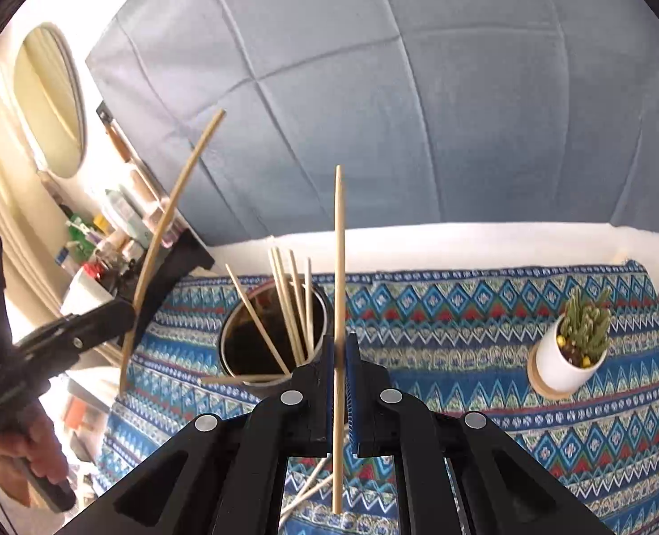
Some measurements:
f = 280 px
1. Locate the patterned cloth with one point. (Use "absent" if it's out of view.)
(469,318)
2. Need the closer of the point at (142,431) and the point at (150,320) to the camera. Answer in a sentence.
Between the point at (142,431) and the point at (150,320), the lens is nearest to the point at (142,431).
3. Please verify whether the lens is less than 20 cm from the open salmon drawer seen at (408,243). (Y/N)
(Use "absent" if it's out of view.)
absent
